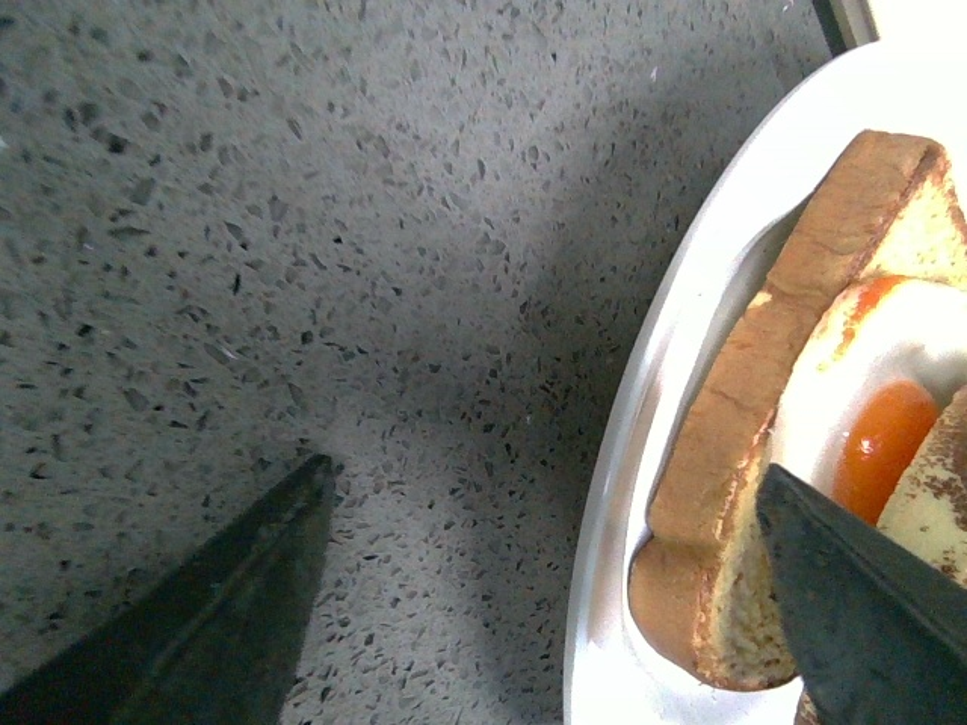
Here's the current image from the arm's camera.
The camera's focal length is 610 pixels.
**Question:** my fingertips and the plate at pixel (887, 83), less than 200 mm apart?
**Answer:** yes

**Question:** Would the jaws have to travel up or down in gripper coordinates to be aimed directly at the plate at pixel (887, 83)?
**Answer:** up

